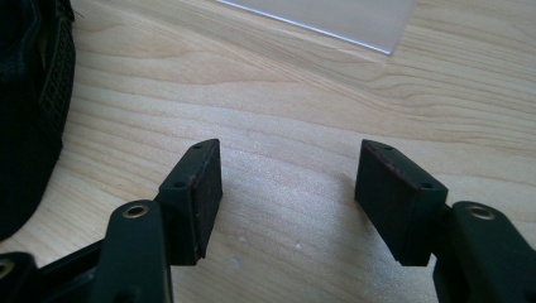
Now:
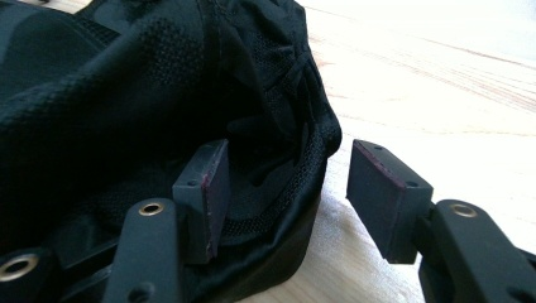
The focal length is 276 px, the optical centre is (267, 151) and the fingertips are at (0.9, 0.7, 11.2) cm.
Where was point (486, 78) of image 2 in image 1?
[257, 35]
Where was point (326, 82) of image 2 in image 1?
[110, 42]
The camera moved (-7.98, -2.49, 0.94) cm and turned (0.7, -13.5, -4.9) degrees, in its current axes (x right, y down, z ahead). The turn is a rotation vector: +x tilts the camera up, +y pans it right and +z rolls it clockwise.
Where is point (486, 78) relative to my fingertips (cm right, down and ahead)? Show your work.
Same point in image 1: (257, 35)
Lens distortion: small
Without the rotation = (257, 35) rotated by (-0.7, 13.5, 4.9) degrees = (333, 39)
Disparity in x = 333 - 486 = -153 px
Pixels from centre = 333 - 267 = 66 px
Depth = (focal length * move right - pixels from centre * move ahead) / disparity = (276 * (-7.98) - 66 * 0.94) / (-153) = (-2202.48 - 62.04) / (-153) = -2264.52 / (-153) = 14.8 cm
Right of the camera: about 11.9 cm
Down from the camera: about -3.9 cm
Offset = (right, down, depth) - fingertips = (11.9, -3.9, 14.8) - (0.9, 0.7, 11.2) = (11.0, -4.6, 3.6) cm
Would closing now pinch that exact spot? no
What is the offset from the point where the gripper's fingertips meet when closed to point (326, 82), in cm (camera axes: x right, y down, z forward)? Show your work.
Same point in image 1: (110, 42)
Lens distortion: small
Without the rotation = (110, 42) rotated by (-0.7, 13.5, 4.9) degrees = (196, 47)
Disparity in x = 196 - 326 = -130 px
Pixels from centre = 196 - 267 = -71 px
Depth = (focal length * move right - pixels from centre * move ahead) / disparity = (276 * (-7.98) - (-71) * 0.94) / (-130) = (-2202.48 - (-66.74)) / (-130) = -2135.74 / (-130) = 16.4 cm
Right of the camera = (x - centre x) * depth / focal length = (326 - 267) * 16.4 / 276 = 3.5 cm
Down from the camera = (y - centre y) * depth / focal length = (82 - 151) * 16.4 / 276 = -4.1 cm
Offset = (right, down, depth) - fingertips = (3.5, -4.1, 16.4) - (0.9, 0.7, 11.2) = (2.6, -4.8, 5.2) cm
Would closing now pinch that exact spot? no
